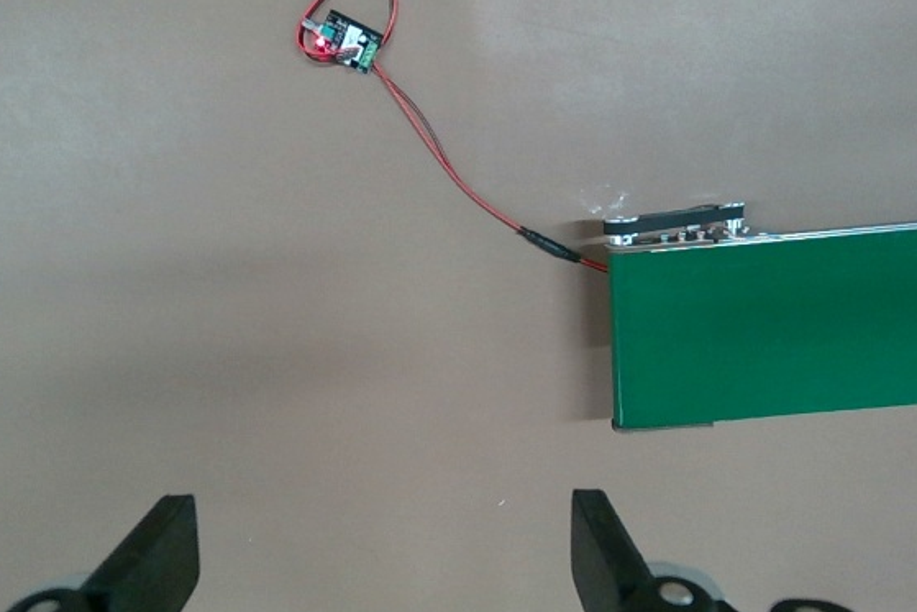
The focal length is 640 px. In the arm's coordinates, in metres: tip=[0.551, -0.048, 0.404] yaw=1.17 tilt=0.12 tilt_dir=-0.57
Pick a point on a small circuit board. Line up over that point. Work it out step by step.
Small circuit board: at (351, 41)
Going straight down, the gripper lands at: (426, 239)
Gap right in the picture ≈ -0.057 m
Gap up in the picture ≈ 0.168 m
Picture right, in the arm's axes = (cos(yaw), sin(yaw)) = (cos(1.17), sin(1.17)) = (0.390, 0.921)
Picture up, in the arm's axes = (-sin(yaw), cos(yaw)) = (-0.921, 0.390)
Move = gap right · picture right + gap up · picture up = -0.057 · (0.390, 0.921) + 0.168 · (-0.921, 0.390) = (-0.177, 0.013) m
New position = tip + move = (0.551, -0.048) + (-0.177, 0.013) = (0.374, -0.035) m
Length of the move = √((-0.177)² + 0.013²) = 0.177 m
Lined up to begin with (within 0.02 m)? 0.177 ≥ 0.02, so no
